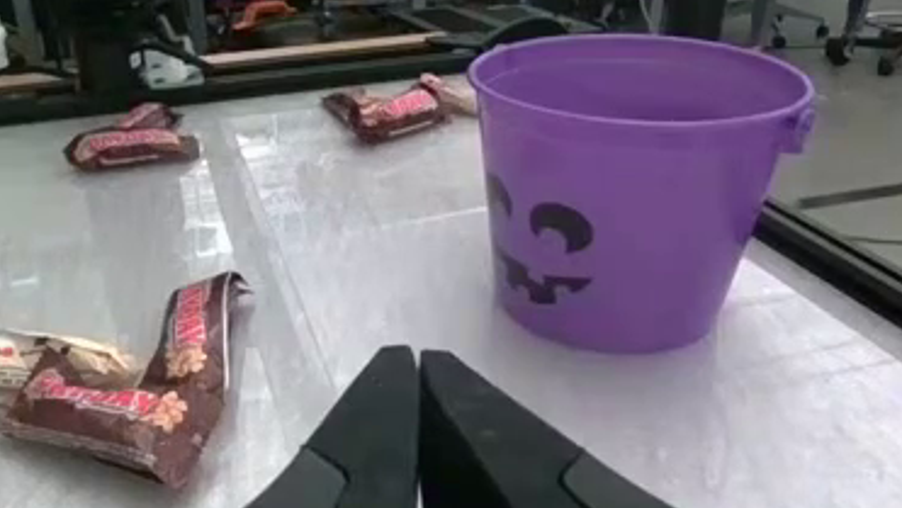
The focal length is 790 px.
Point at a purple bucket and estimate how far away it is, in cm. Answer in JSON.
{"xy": [643, 127], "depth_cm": 29.5}
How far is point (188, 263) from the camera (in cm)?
45.2
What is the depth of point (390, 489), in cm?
6.6
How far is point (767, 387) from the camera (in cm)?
33.4
